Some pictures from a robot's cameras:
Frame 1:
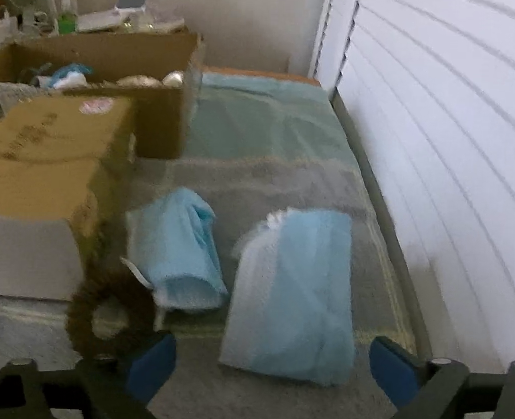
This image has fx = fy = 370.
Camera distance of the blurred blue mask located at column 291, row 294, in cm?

15.7 centimetres

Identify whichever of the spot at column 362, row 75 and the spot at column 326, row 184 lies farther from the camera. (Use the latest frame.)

the spot at column 362, row 75

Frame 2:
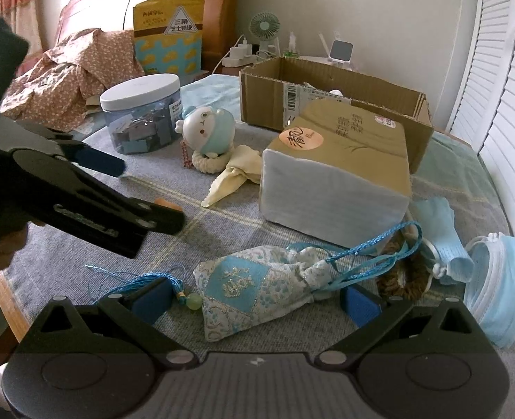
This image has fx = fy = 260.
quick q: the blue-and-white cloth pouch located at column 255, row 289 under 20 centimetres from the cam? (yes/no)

yes

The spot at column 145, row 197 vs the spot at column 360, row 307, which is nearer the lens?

the spot at column 360, row 307

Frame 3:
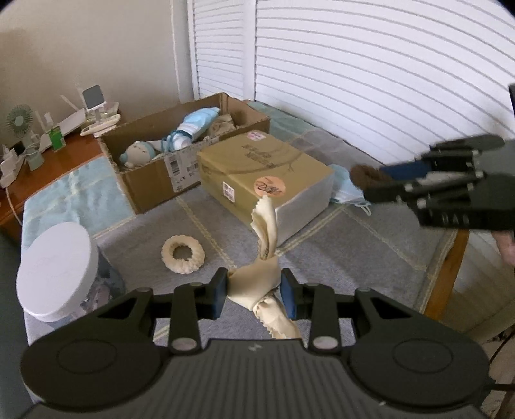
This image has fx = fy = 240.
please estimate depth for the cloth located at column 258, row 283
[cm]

14.1 centimetres

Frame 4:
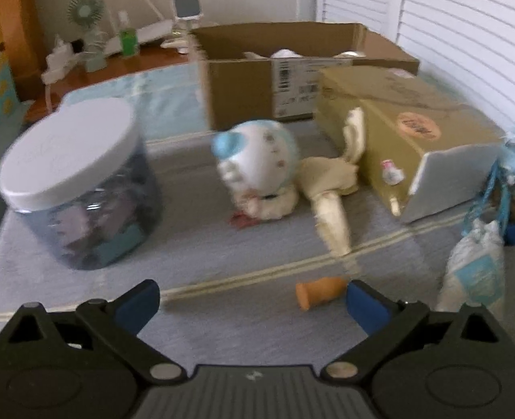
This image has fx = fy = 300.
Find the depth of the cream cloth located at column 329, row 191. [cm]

18.6 centimetres

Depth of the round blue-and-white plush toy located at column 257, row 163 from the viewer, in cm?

15.8 centimetres

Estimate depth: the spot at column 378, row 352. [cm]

6.5 centimetres

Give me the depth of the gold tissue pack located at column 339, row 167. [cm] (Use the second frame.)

14.4 centimetres

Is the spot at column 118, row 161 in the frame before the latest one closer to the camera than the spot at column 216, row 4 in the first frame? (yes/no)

yes

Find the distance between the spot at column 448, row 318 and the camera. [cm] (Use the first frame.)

18.0 centimetres

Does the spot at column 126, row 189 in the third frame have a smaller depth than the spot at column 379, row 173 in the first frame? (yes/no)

yes

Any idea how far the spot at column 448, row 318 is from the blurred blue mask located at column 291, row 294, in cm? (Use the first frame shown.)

9.4 centimetres

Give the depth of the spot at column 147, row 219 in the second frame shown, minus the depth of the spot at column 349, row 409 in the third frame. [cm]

10.9 centimetres

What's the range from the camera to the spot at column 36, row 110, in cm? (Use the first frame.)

21.5 centimetres

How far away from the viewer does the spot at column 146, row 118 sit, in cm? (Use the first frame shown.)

25.9 centimetres

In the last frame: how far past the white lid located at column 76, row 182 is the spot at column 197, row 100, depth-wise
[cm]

18.6 centimetres

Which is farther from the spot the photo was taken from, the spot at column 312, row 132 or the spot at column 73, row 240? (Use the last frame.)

the spot at column 312, row 132

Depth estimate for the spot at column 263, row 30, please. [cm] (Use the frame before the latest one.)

43.0 centimetres

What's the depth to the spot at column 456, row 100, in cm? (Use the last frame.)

32.0 centimetres

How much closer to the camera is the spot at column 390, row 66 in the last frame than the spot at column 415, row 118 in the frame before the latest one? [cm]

4.5 centimetres

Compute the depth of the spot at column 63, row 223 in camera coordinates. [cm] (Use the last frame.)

13.6 centimetres

